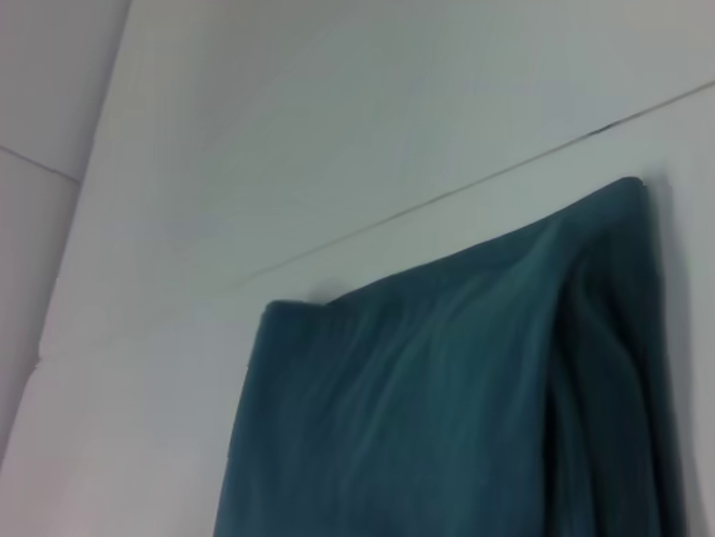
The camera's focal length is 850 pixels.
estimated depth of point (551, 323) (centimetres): 33.1
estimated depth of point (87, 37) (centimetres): 104.7
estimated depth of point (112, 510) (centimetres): 64.9
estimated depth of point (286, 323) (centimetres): 51.0
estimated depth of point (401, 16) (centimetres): 59.2
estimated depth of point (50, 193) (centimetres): 97.0
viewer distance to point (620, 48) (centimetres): 42.1
